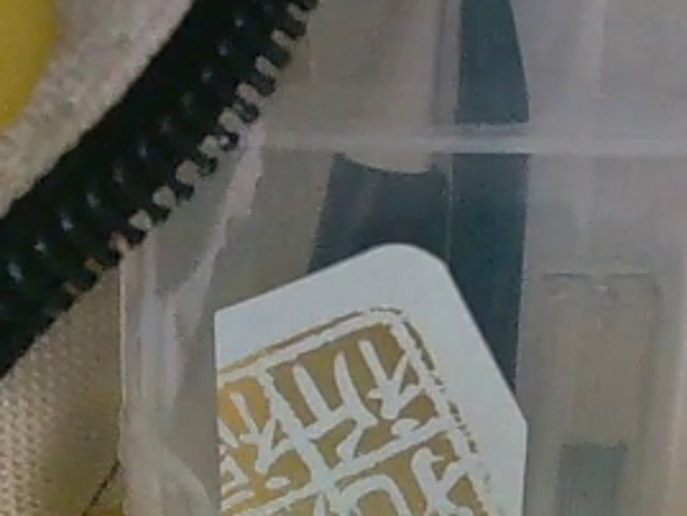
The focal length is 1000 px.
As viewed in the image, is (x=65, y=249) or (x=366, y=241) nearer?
(x=65, y=249)

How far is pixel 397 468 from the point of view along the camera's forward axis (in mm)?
71

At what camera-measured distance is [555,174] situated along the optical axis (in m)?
0.071

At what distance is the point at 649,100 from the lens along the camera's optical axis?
0.071 metres

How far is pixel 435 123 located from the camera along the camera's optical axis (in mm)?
70

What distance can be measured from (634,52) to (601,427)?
0.091ft

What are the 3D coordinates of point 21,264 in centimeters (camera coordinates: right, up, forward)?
(-1.6, 0.0, 4.9)

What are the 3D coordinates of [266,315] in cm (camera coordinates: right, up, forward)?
(-0.5, -0.4, 6.8)

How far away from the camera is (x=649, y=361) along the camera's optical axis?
7.5 cm

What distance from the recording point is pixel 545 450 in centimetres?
7.3

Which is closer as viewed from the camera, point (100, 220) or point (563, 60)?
point (100, 220)

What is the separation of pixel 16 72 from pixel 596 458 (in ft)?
0.165

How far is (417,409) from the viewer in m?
0.070

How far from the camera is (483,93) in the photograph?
0.071 m
